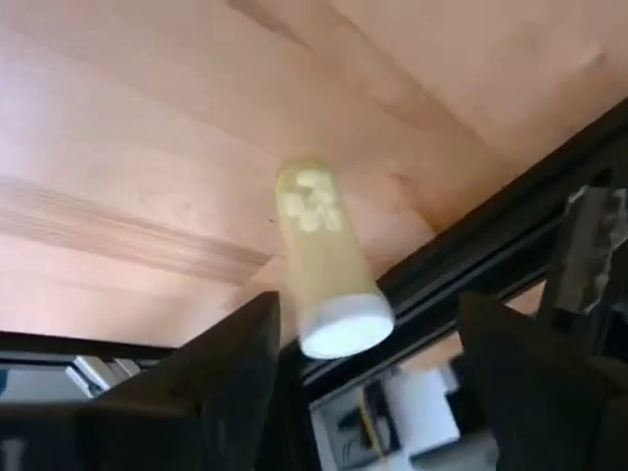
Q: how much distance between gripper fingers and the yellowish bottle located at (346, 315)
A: 0.4 inches
